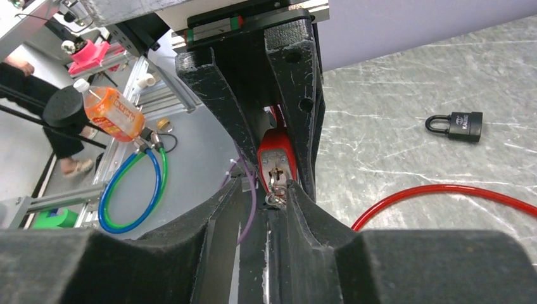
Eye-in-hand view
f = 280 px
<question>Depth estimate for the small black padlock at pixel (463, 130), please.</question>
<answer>That's 48.3 centimeters.</answer>
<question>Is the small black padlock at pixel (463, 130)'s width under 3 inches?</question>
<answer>yes</answer>
